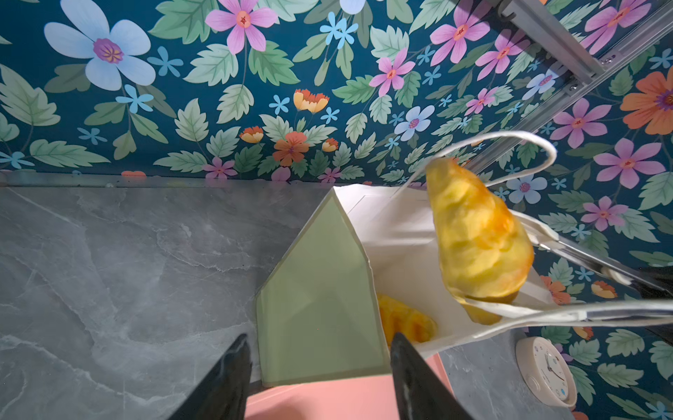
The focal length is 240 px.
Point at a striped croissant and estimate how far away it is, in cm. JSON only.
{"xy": [477, 240], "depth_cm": 15.2}
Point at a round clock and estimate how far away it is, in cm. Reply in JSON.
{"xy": [548, 371], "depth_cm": 52.2}
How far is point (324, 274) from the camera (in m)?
0.18
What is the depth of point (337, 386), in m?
0.35
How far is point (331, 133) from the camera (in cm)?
45.6
